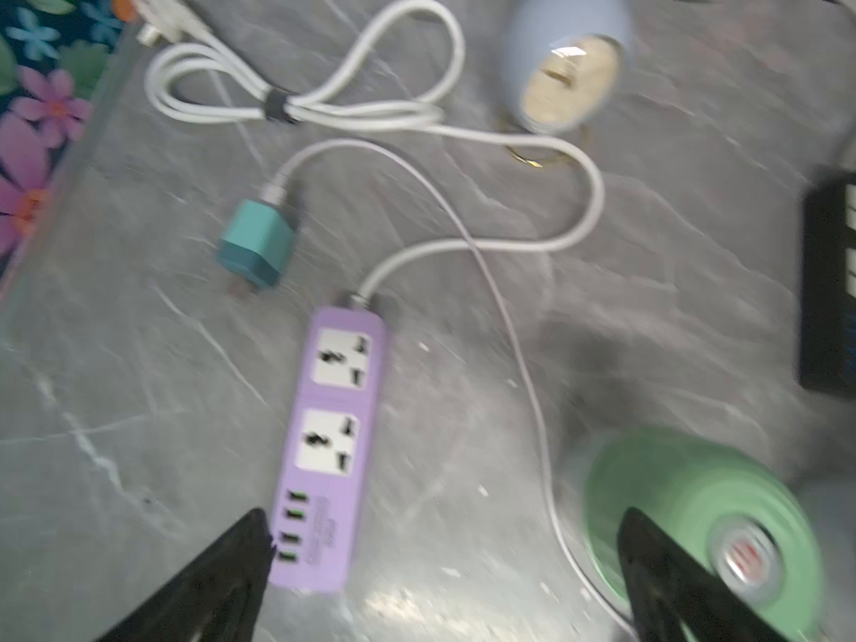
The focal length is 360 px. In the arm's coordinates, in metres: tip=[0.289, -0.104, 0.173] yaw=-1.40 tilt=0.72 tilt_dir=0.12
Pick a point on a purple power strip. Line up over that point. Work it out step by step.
Purple power strip: at (337, 445)
Where the gripper would land: (439, 460)
Error right in the image ≈ -0.064 m
Error up in the image ≈ 0.012 m
Image right, in the arm's axes = (cos(yaw), sin(yaw)) = (cos(-1.40), sin(-1.40)) = (0.170, -0.985)
Image up, in the arm's axes = (-sin(yaw), cos(yaw)) = (0.985, 0.170)
Move = error right · image right + error up · image up = -0.064 · (0.170, -0.985) + 0.012 · (0.985, 0.170) = (0.001, 0.065) m
Goal = tip + move = (0.289, -0.104) + (0.001, 0.065) = (0.290, -0.039) m
Distance to move = √(0.001² + 0.065²) = 0.065 m
Lined up before moving (within 0.02 m)? 0.065 ≥ 0.02, so no
